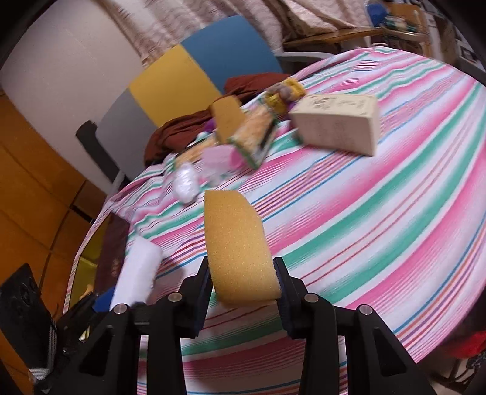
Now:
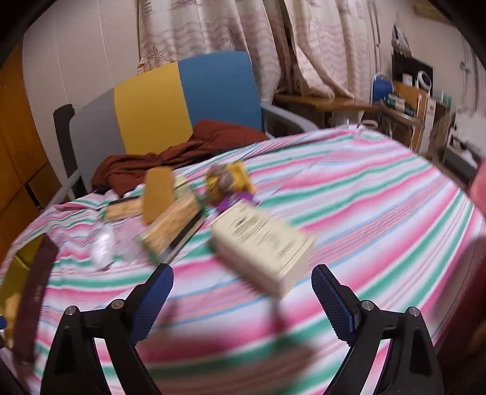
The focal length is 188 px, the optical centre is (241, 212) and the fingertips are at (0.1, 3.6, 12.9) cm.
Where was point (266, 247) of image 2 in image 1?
[346, 106]
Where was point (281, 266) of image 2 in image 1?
[364, 112]
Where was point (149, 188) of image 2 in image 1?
[219, 115]
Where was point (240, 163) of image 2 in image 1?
[290, 79]
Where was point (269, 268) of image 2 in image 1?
[356, 114]
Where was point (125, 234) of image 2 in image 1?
[207, 161]
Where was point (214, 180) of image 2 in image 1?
[275, 96]
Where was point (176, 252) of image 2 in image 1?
[266, 152]
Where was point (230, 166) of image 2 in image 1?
[283, 82]
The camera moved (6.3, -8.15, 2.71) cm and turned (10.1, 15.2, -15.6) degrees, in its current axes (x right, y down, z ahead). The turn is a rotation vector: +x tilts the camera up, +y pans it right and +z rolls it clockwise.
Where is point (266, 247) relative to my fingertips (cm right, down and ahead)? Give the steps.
In image 1: (346, 106)
Lens distortion: too large to triangulate
Estimated depth ≈ 15.9 cm
Right of the camera = (x − centre x) × depth / focal length = (266 − 241) × 15.9 / 188 = 2.1 cm
Down from the camera = (y − centre y) × depth / focal length = (247 − 212) × 15.9 / 188 = 3.0 cm
Offset = (right, down, depth) − fingertips = (2.1, 3.0, 15.9) − (0.1, 3.6, 12.9) = (2.0, -0.6, 3.0) cm
If I closed now, would that point be between the fingertips? no
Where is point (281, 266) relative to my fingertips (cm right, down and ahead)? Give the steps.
In image 1: (364, 112)
Lens distortion: too large to triangulate
Estimated depth ≈ 14.2 cm
Right of the camera ≈ 3.1 cm
Down from the camera ≈ 4.3 cm
Offset = (right, down, depth) − fingertips = (3.1, 4.3, 14.2) − (0.1, 3.6, 12.9) = (3.0, 0.7, 1.3) cm
If I closed now, would that point be between the fingertips? maybe
